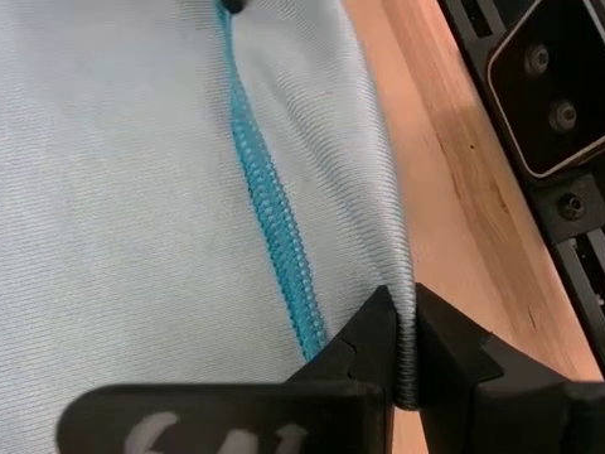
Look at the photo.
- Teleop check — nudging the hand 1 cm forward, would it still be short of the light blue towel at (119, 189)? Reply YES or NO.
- YES
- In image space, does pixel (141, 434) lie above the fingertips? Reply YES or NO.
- NO.
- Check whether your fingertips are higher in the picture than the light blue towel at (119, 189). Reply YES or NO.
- NO.
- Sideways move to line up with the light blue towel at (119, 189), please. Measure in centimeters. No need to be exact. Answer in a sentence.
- To be in line with the light blue towel at (119, 189), the fingertips should slide 8 cm to the left.
